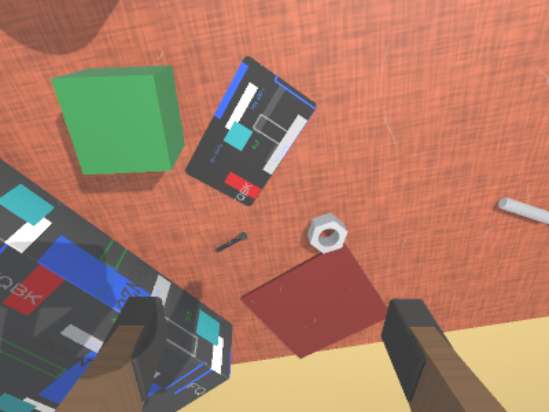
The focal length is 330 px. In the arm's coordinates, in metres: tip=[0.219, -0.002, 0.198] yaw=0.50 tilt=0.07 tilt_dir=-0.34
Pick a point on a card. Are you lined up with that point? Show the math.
Card: pixel (250, 132)
Where the gripper would land: (258, 145)
Error right in the image ~ -0.006 m
Error up in the image ~ 0.009 m
Image right, in the arm's axes = (cos(yaw), sin(yaw)) = (cos(0.50), sin(0.50)) = (0.878, 0.479)
Image up, in the arm's axes = (-sin(yaw), cos(yaw)) = (-0.479, 0.878)
Move = error right * image right + error up * image up = -0.006 * (0.878, 0.479) + 0.009 * (-0.479, 0.878) = (-0.010, 0.005) m
New position = tip + move = (0.219, -0.002) + (-0.010, 0.005) = (0.209, 0.003) m
Distance to move = sqrt((-0.010)**2 + 0.005**2) = 0.011 m
Lined up (within 0.02 m)? 0.011 < 0.02, so yes
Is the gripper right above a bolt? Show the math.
Bolt: pixel (232, 242)
Where the gripper would land: (258, 145)
Error right in the image ~ -0.021 m
Error up in the image ~ -0.075 m
Image right, in the arm's axes = (cos(yaw), sin(yaw)) = (cos(0.50), sin(0.50)) = (0.878, 0.479)
Image up, in the arm's axes = (-sin(yaw), cos(yaw)) = (-0.479, 0.878)
Move = error right * image right + error up * image up = -0.021 * (0.878, 0.479) + (-0.075) * (-0.479, 0.878) = (0.017, -0.076) m
New position = tip + move = (0.219, -0.002) + (0.017, -0.076) = (0.236, -0.078) m
Distance to move = sqrt(0.017**2 + (-0.076)**2) = 0.078 m
Lined up (within 0.02 m)? 0.078 >= 0.02, so no
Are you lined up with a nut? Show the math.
Nut: pixel (331, 239)
Where the gripper would land: (258, 145)
Error right in the image ~ 0.058 m
Error up in the image ~ -0.074 m
Image right, in the arm's axes = (cos(yaw), sin(yaw)) = (cos(0.50), sin(0.50)) = (0.878, 0.479)
Image up, in the arm's axes = (-sin(yaw), cos(yaw)) = (-0.479, 0.878)
Move = error right * image right + error up * image up = 0.058 * (0.878, 0.479) + (-0.074) * (-0.479, 0.878) = (0.086, -0.037) m
New position = tip + move = (0.219, -0.002) + (0.086, -0.037) = (0.305, -0.039) m
Distance to move = sqrt(0.086**2 + (-0.037)**2) = 0.094 m
Lined up (within 0.02 m)? 0.094 >= 0.02, so no
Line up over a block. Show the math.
Block: pixel (122, 118)
Where the gripper would land: (258, 145)
Error right in the image ~ -0.071 m
Error up in the image ~ 0.027 m
Image right, in the arm's axes = (cos(yaw), sin(yaw)) = (cos(0.50), sin(0.50)) = (0.878, 0.479)
Image up, in the arm's axes = (-sin(yaw), cos(yaw)) = (-0.479, 0.878)
Move = error right * image right + error up * image up = -0.071 * (0.878, 0.479) + 0.027 * (-0.479, 0.878) = (-0.075, -0.010) m
New position = tip + move = (0.219, -0.002) + (-0.075, -0.010) = (0.144, -0.012) m
Distance to move = sqrt((-0.075)**2 + (-0.010)**2) = 0.076 m
Lined up to begin with (within 0.02 m)? 0.076 >= 0.02, so no
